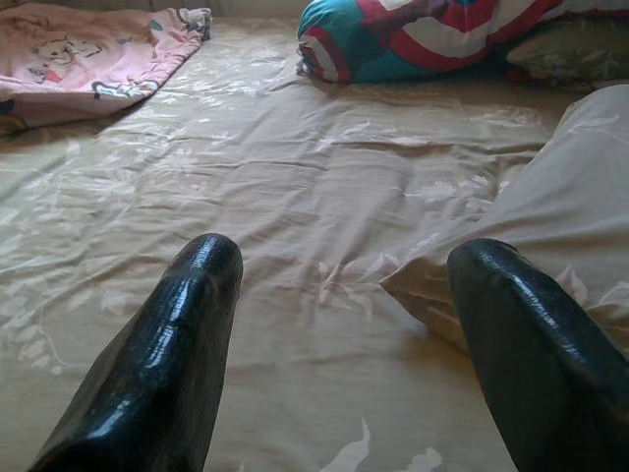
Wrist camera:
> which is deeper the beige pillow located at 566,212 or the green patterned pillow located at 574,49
the green patterned pillow
